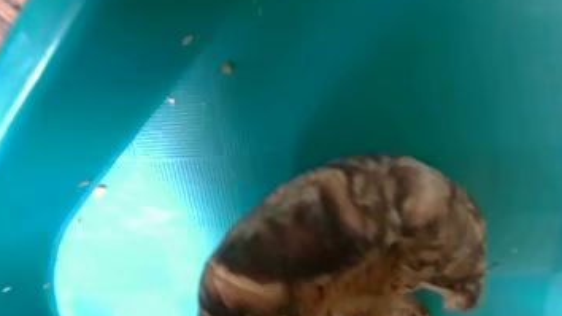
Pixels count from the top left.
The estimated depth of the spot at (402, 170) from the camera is seven centimetres.
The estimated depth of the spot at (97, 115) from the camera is seven centimetres.
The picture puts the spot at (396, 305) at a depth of seven centimetres.
